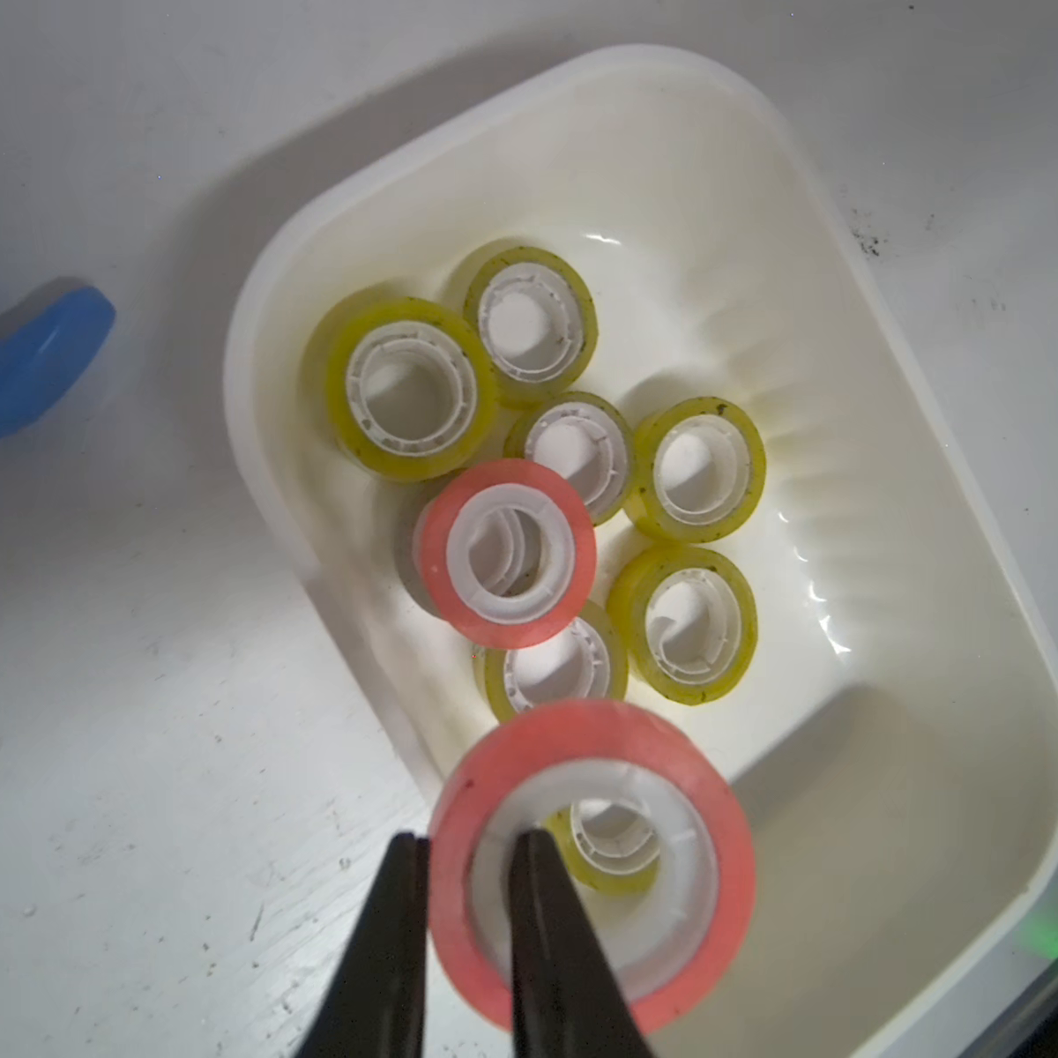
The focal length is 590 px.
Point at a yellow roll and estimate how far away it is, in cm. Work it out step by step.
Pixel: (697, 509)
Endpoints: (636, 461), (765, 480)
Span in the image = √((765 - 636)² + (480 - 461)²) = 130 px
Actual span ≈ 4.6 cm
Distance = focal length × actual span / span in the image = 590 × 4.6 / 130 = 20.9 cm
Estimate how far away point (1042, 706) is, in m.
0.17
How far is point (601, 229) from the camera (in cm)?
20.5
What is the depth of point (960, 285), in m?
0.24
